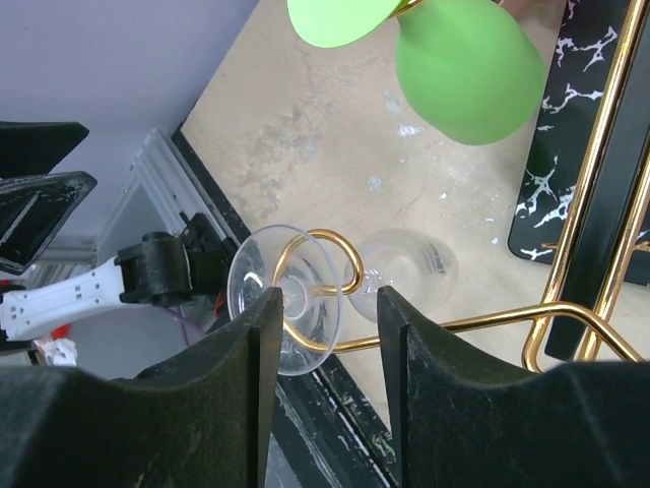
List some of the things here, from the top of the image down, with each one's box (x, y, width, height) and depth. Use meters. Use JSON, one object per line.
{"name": "black marble board", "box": [509, 0, 141, 286], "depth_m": 0.342}
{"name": "clear wine glass", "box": [226, 225, 117, 151], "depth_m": 0.173}

